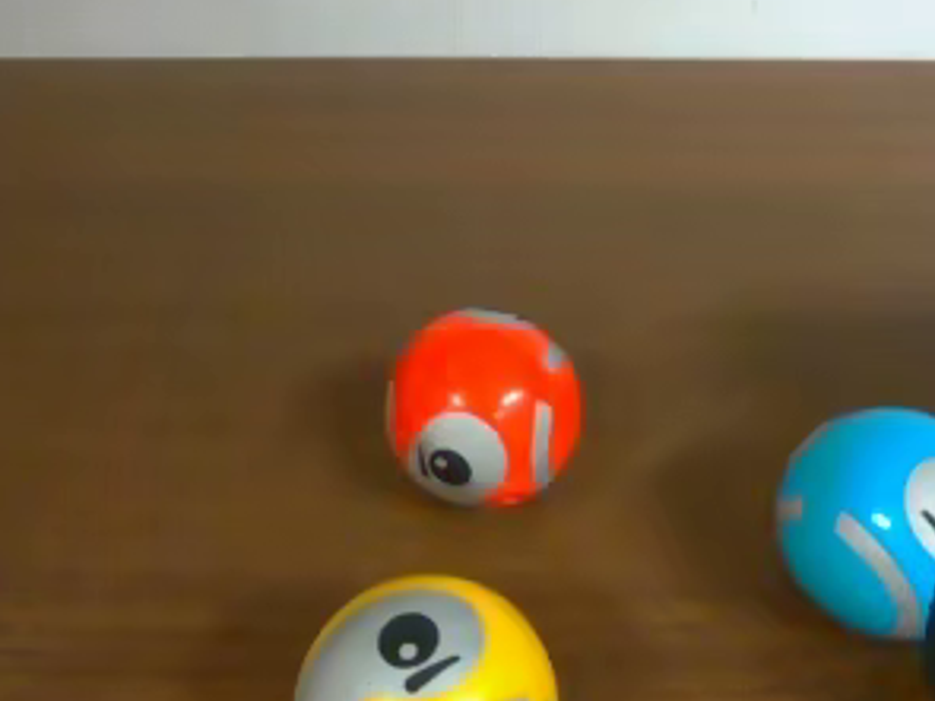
Input: Give me the width of the red ball located at (486, 388), please.
(A) 10.5 cm (B) 5.5 cm
Output: (B)
Input: Tell me the distance from the camera to the yellow ball located at (429, 689).
(A) 6.5 cm (B) 20.3 cm (C) 11.5 cm
Output: (B)
Input: What depth would a depth sensor at the camera report for the red ball located at (486, 388)?
(A) 54.3 cm (B) 29.1 cm
Output: (B)
